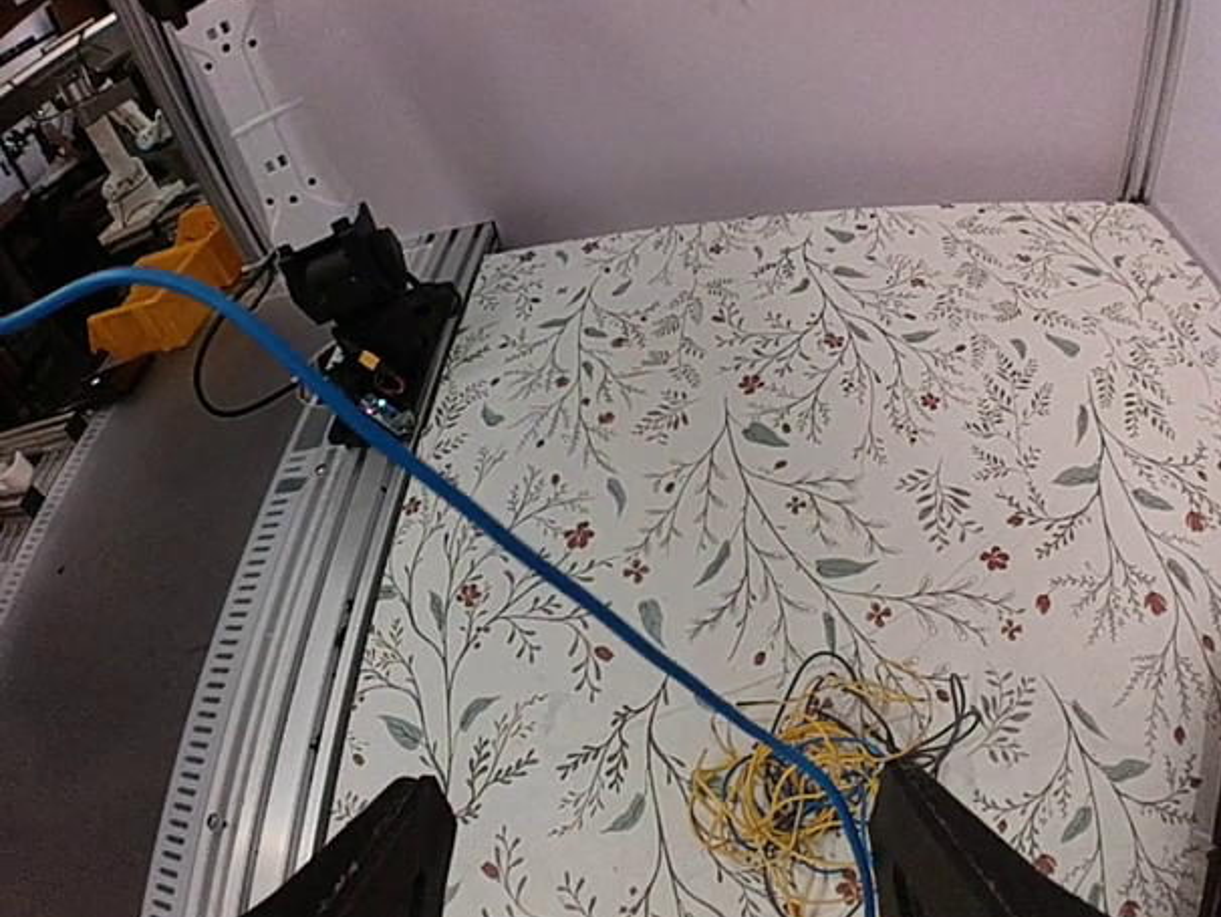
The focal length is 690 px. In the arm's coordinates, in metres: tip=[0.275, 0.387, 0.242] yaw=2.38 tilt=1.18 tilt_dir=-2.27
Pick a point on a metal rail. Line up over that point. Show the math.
Metal rail: pixel (252, 780)
Where the gripper would land: (735, 913)
Offset right in the image ≈ -0.280 m
Offset up in the image ≈ 0.062 m
Image right, in the arm's axes = (cos(yaw), sin(yaw)) = (cos(2.38), sin(2.38)) = (-0.724, 0.690)
Image up, in the arm's axes = (-sin(yaw), cos(yaw)) = (-0.690, -0.724)
Move = offset right × image right + offset up × image up = -0.280 × (-0.724, 0.690) + 0.062 × (-0.690, -0.724) = (0.160, -0.238) m
New position = tip + move = (0.275, 0.387) + (0.160, -0.238) = (0.435, 0.149) m
Length of the move = √(0.160² + (-0.238)²) = 0.287 m
Lined up to begin with (within 0.02 m)? 0.287 ≥ 0.02, so no
